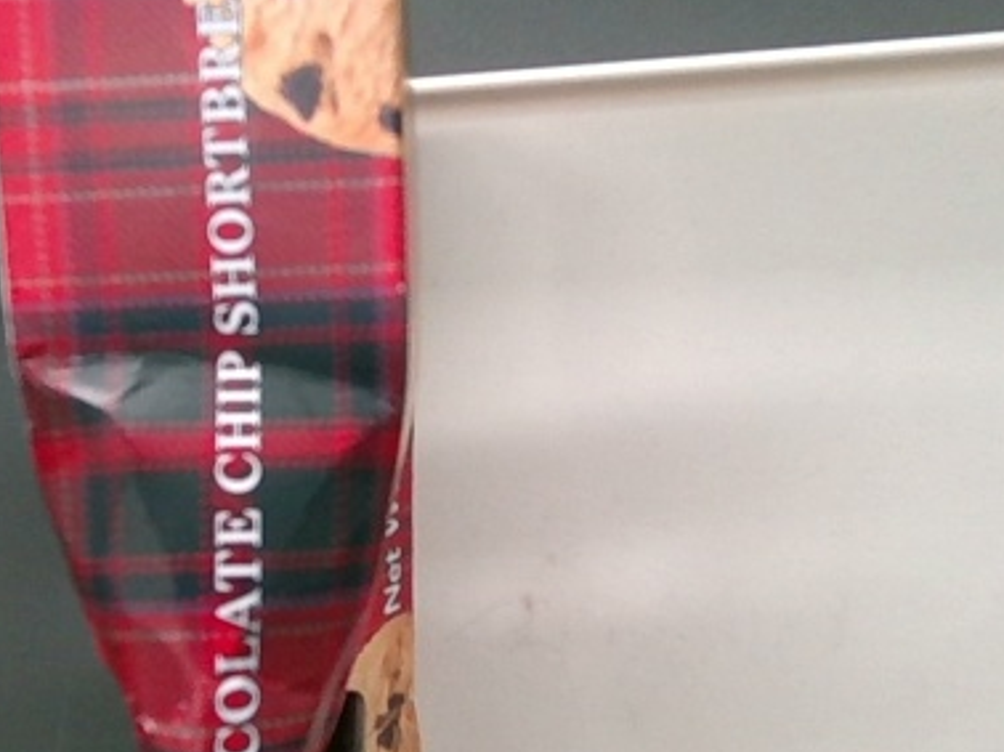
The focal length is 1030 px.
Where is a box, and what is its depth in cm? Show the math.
Pixel: (208, 415)
Endpoints: (31, 442), (404, 413)
Size in the image = √((404 − 31)² + (442 − 413)²) = 374 px
Physical size ≈ 3.1 cm
Distance from the camera = focal length × physical size ÷ size in the image = 1030 × 3.1 ÷ 374 = 8.5 cm
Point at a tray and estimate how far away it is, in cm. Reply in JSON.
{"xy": [800, 522], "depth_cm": 27.5}
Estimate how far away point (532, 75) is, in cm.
25.5
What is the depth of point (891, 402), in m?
0.268
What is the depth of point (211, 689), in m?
0.087
